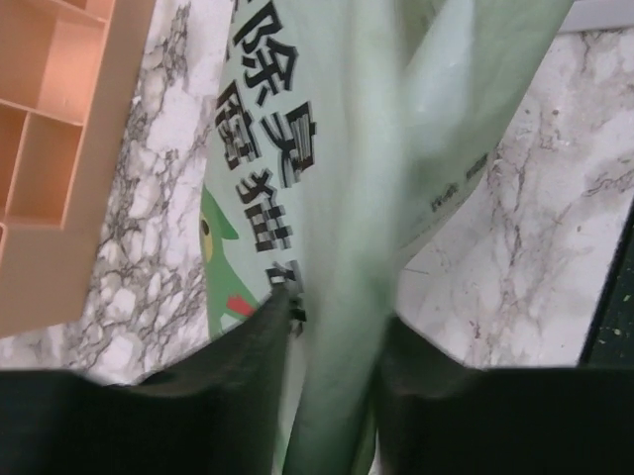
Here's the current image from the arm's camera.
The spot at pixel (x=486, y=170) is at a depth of 313 millimetres.
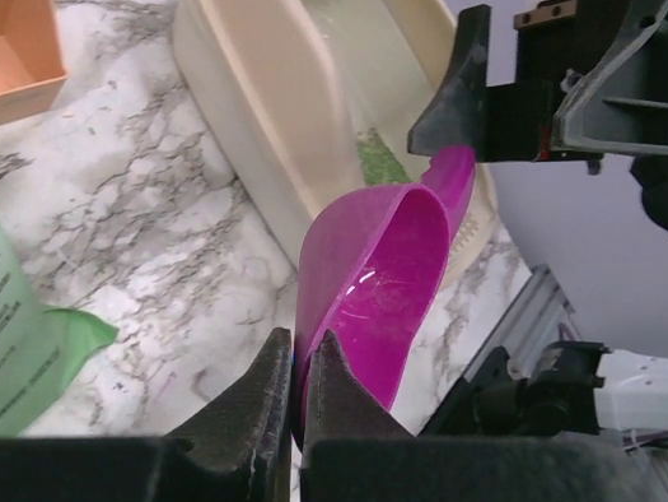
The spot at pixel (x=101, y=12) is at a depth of 470 millimetres.
